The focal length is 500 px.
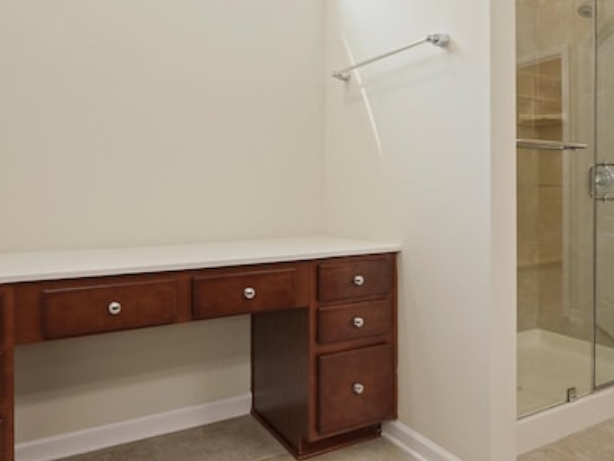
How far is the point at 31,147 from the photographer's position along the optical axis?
1.93m

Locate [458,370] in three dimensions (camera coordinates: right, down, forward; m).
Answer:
(0.54, 0.49, 1.83)

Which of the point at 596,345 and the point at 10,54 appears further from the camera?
the point at 596,345

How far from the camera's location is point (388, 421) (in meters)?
2.15

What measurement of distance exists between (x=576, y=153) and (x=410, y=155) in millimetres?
1193

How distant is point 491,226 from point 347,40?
1.21 metres

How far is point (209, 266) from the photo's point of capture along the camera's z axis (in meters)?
1.73

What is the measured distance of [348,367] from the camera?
2007 mm

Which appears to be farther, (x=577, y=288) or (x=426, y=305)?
(x=577, y=288)

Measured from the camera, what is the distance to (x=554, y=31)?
101 inches

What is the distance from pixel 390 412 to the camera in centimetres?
212

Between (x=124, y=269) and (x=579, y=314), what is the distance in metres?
2.32

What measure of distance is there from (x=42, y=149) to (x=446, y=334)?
171 centimetres

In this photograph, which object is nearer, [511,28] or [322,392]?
[511,28]

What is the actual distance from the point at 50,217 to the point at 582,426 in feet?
7.88

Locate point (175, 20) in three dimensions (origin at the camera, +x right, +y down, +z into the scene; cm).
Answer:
(-58, -93, 215)

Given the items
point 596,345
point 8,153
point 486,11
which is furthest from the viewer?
point 596,345

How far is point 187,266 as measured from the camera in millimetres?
1692

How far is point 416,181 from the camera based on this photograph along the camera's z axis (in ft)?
6.50

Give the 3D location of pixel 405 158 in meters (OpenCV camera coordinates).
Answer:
(0.40, -0.30, 2.03)

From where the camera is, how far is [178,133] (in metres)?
2.21

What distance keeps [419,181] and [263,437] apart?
127cm

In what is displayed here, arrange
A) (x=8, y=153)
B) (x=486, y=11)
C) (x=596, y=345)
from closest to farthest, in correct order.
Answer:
(x=486, y=11), (x=8, y=153), (x=596, y=345)
